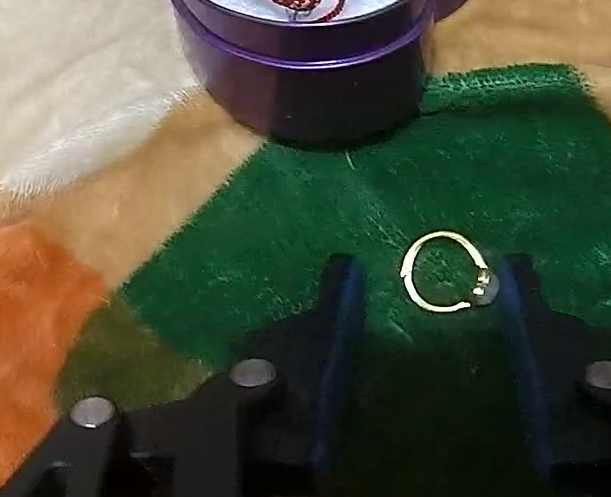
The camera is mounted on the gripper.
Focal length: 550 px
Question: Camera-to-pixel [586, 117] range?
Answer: 5.0 inches

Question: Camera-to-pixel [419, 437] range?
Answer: 4.2 inches

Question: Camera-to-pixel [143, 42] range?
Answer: 6.3 inches

